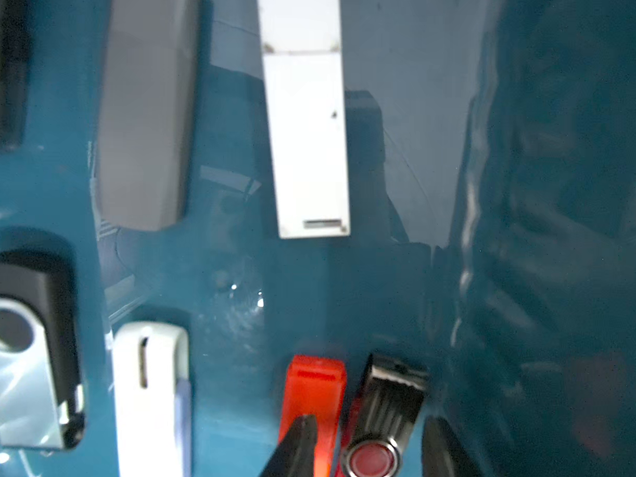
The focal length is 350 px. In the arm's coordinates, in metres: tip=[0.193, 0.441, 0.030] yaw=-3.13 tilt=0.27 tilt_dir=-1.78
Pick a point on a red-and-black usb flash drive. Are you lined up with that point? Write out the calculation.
Red-and-black usb flash drive: pixel (365, 472)
Going straight down, the gripper lands at: (372, 441)
Error right in the image ≈ -0.002 m
Error up in the image ≈ -0.007 m
Image right, in the arm's axes = (cos(yaw), sin(yaw)) = (cos(-3.13), sin(-3.13)) = (-1.000, -0.012)
Image up, in the arm's axes = (-sin(yaw), cos(yaw)) = (0.012, -1.000)
Move = error right × image right + error up × image up = -0.002 × (-1.000, -0.012) + (-0.007) × (0.012, -1.000) = (0.002, 0.007) m
Goal = tip + move = (0.193, 0.441) + (0.002, 0.007) = (0.195, 0.448) m
Length of the move = √(0.002² + 0.007²) = 0.007 m
Lined up (within 0.02 m)? 0.007 < 0.02, so yes
